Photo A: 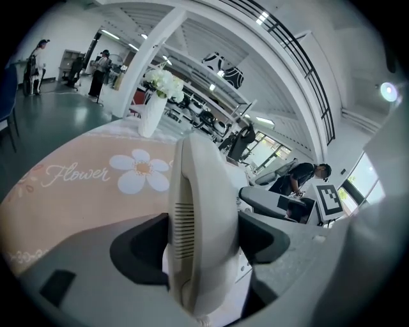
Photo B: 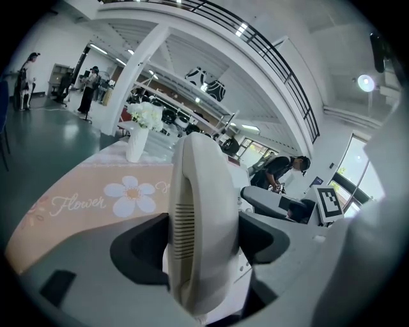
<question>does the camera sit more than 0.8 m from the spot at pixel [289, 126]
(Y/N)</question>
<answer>Y.</answer>
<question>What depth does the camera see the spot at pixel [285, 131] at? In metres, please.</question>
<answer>Approximately 2.47 m.</answer>
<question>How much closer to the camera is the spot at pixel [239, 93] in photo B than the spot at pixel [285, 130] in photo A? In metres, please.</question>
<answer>0.58 m.</answer>
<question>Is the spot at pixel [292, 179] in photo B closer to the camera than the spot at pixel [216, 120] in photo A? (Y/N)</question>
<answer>N.</answer>
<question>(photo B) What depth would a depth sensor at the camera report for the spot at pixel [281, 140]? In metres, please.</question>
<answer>Approximately 3.24 m.</answer>
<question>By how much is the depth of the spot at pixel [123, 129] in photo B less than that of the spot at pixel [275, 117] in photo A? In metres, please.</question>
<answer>0.98 m.</answer>
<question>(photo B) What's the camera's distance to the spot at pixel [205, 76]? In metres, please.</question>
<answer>Approximately 1.42 m.</answer>
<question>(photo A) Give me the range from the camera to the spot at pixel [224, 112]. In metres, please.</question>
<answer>Approximately 1.53 m.</answer>
